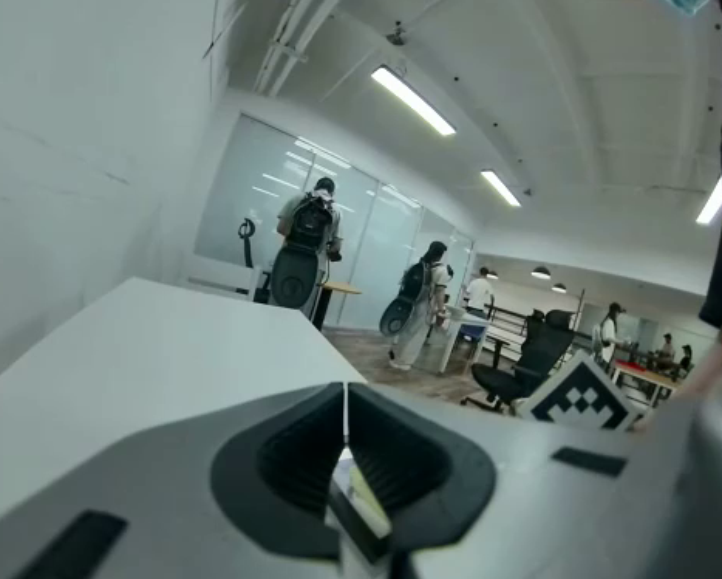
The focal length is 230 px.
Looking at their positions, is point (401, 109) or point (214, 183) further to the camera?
point (401, 109)

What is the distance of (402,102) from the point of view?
8.652 feet

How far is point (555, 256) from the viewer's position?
3787mm

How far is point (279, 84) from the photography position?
1.832 meters

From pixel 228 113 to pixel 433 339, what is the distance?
450.9 centimetres

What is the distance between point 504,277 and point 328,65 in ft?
17.816

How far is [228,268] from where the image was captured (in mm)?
919

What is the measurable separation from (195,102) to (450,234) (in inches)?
171.34

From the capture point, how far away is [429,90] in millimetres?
2234

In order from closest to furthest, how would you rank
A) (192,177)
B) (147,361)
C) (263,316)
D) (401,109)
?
(147,361)
(263,316)
(192,177)
(401,109)

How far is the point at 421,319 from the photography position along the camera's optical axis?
8.661 ft

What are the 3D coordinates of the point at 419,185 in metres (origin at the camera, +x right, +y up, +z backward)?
(1.004, 1.741, -3.640)

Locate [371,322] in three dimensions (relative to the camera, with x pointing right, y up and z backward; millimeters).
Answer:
(176, -542, -3778)

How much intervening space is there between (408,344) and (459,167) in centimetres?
346.5

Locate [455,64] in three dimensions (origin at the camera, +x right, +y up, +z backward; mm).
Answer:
(1160, 2606, -1941)

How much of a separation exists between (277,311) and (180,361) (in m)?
0.457

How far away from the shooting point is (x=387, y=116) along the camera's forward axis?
293.0cm

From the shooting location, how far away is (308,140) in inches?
97.41

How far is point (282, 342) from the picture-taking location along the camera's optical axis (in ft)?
1.808

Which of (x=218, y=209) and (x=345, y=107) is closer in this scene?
(x=218, y=209)

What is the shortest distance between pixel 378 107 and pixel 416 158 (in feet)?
3.426

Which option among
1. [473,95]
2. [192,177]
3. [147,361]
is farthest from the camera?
[473,95]

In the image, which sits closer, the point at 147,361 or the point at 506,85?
the point at 147,361
